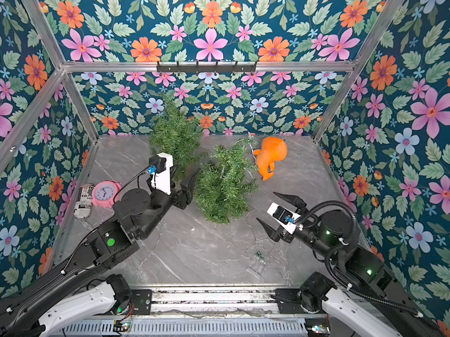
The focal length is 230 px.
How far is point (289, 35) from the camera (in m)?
0.87
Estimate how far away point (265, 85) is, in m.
1.04
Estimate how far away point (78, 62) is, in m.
0.94
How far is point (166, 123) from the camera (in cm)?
83.4
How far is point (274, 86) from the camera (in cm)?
104.4
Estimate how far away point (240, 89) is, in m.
1.06
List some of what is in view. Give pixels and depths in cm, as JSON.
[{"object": "clear battery box", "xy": [84, 199], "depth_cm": 96.2}, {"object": "black coat hook rail", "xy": [178, 69], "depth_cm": 93.7}]
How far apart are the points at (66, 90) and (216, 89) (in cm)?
65.8
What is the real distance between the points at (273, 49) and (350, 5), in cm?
26.9
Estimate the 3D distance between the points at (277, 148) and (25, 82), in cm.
101.2
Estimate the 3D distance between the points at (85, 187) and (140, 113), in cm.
43.1
